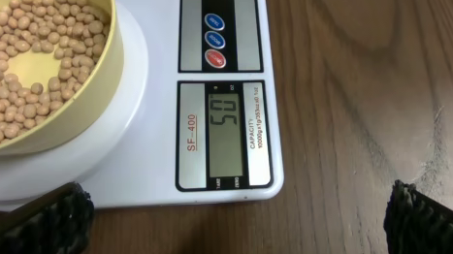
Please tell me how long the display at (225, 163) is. It's 0.050 m long.
